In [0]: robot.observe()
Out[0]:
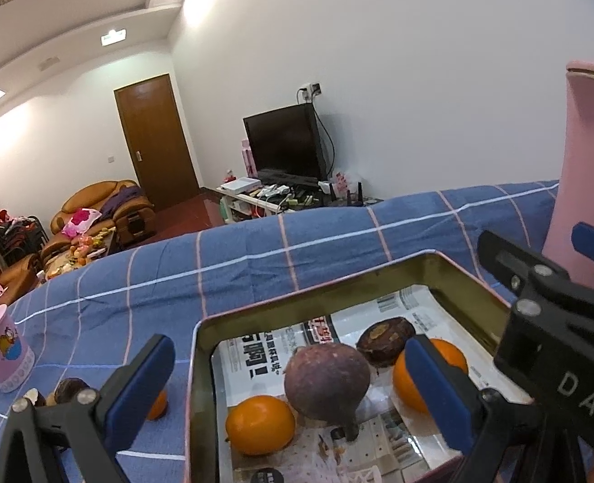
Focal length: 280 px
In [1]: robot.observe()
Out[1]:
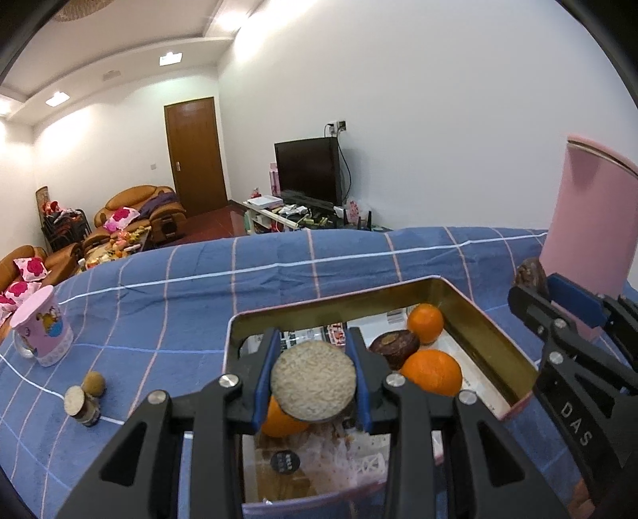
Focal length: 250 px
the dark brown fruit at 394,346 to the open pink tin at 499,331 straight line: 8.5 cm
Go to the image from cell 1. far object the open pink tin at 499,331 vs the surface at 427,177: The surface at 427,177
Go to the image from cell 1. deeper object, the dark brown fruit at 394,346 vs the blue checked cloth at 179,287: The blue checked cloth
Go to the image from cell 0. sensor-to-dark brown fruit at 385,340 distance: 16.2 cm
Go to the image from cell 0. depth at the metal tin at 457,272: 18.4 cm
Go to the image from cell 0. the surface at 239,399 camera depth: 17.0 cm
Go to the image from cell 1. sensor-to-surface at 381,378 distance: 8.1 cm
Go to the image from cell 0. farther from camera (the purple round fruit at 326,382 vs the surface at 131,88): The surface at 131,88
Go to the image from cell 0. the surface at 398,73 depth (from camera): 98.9 cm
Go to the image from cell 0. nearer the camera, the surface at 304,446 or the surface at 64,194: The surface at 304,446
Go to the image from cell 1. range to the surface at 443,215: 104.4 cm
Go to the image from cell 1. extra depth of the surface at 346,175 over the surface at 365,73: 44.8 cm
